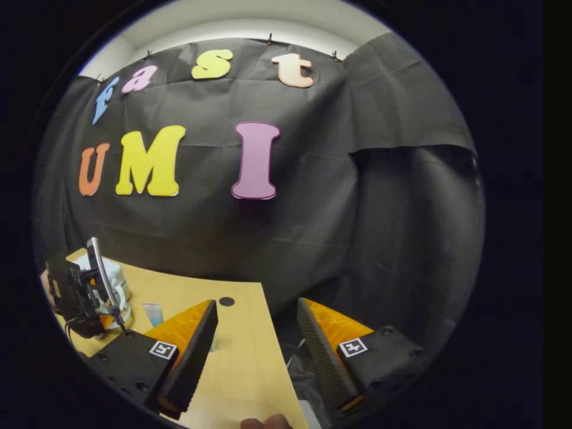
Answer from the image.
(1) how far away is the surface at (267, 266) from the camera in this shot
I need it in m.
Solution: Estimated at 0.768 metres.
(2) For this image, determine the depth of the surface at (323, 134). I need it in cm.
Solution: About 76.4 centimetres.
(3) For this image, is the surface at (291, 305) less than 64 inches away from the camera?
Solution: yes
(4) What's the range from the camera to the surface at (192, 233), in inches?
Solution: I'd say 27.5 inches.
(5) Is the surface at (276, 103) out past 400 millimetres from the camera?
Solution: yes
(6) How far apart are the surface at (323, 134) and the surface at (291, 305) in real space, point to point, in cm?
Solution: Somewhere around 87.1 centimetres.
